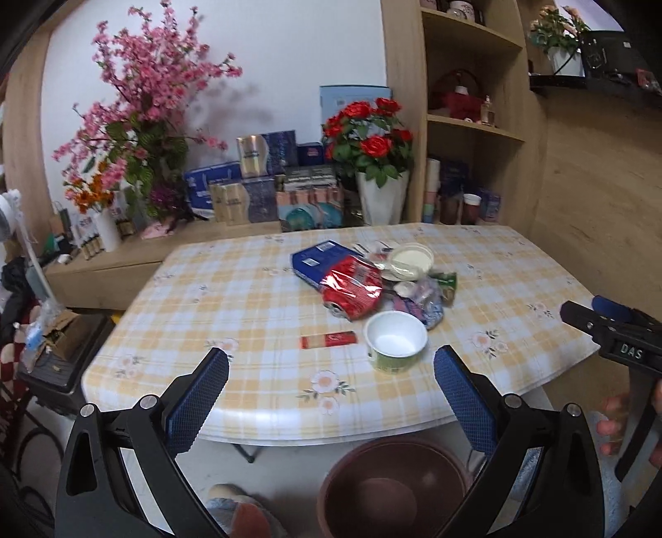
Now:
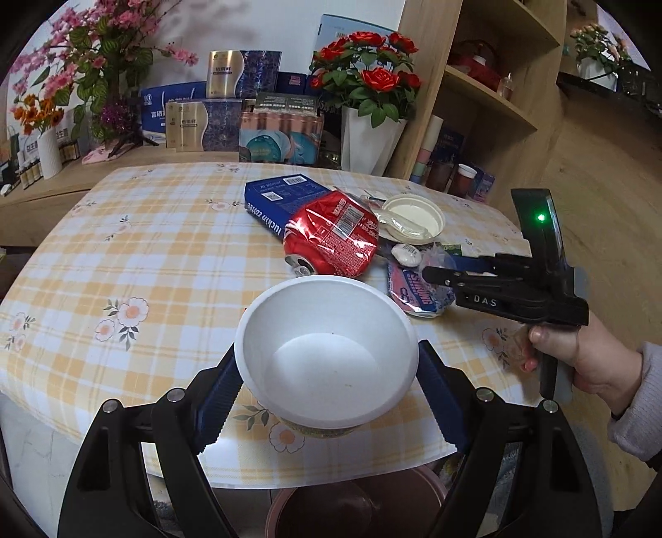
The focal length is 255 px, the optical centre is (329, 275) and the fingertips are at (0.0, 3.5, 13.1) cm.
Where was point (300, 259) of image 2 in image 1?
[333, 304]
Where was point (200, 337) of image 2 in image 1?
[275, 356]
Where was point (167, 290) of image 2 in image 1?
[248, 331]
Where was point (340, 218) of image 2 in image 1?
[355, 273]
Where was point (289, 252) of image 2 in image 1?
[326, 300]
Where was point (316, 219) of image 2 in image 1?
[340, 276]
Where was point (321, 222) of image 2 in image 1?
[343, 277]
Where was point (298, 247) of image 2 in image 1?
[331, 296]
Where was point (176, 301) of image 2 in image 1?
[256, 337]
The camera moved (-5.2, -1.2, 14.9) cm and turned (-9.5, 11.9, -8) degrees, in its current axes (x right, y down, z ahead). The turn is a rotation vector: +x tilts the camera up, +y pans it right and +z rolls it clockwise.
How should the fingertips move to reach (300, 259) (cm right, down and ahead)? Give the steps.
Match in image 1: (333, 304)
Lens distortion: small
Without the rotation = (333, 304) rotated by (9.5, -11.9, 8) degrees = (278, 258)
Parallax in x = 278 - 300 = -22 px
Pixels from centre = 278 - 329 = -51 px
Depth = (focal length * move right - pixels from centre * move ahead) / parallax = (255 * (-5.2) - (-51) * 14.9) / (-22) = (-1326 - (-759.9)) / (-22) = -566.1 / (-22) = 25.7 cm
Right of the camera = (x - centre x) * depth / focal length = (300 - 329) * 25.7 / 255 = -2.9 cm
Down from the camera = (y - centre y) * depth / focal length = (259 - 275) * 25.7 / 255 = -1.6 cm
From the fingertips = (right, down, depth) - fingertips = (-2.9, -1.6, 25.7) - (0.0, 3.5, 13.1) = (-2.9, -5.1, 12.6) cm
If I closed now, would that point be between the fingertips? no
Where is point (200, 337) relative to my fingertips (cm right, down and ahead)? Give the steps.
Match in image 1: (275, 356)
Lens distortion: significant, but it mostly cancels in the depth
Without the rotation = (275, 356) rotated by (9.5, -11.9, 8) degrees = (211, 303)
Parallax in y = 303 - 337 = -34 px
Pixels from centre = 303 - 275 = 28 px
Depth = (focal length * move down - pixels from centre * move ahead) / parallax = (255 * (-1.2) - 28 * 14.9) / (-34) = (-306 - 417.2) / (-34) = -723.2 / (-34) = 21.3 cm
Right of the camera ~ -12.1 cm
Down from the camera ~ 5.9 cm
From the fingertips = (right, down, depth) - fingertips = (-12.1, 5.9, 21.3) - (0.0, 3.5, 13.1) = (-12.1, 2.4, 8.2) cm
If I closed now, would that point be between the fingertips? no
